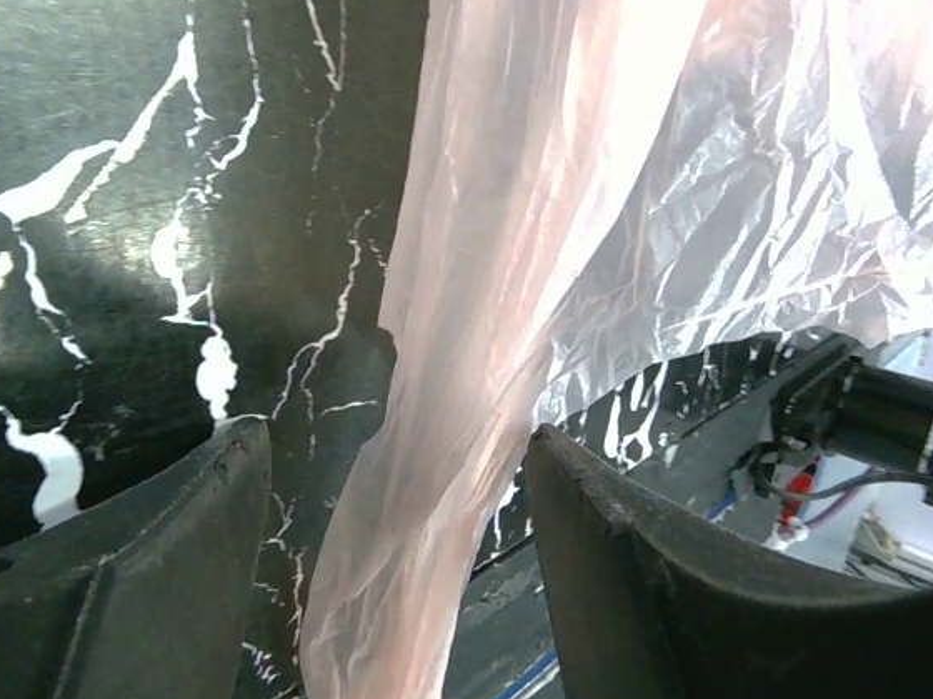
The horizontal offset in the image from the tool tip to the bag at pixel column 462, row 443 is 1.4 cm to the right.
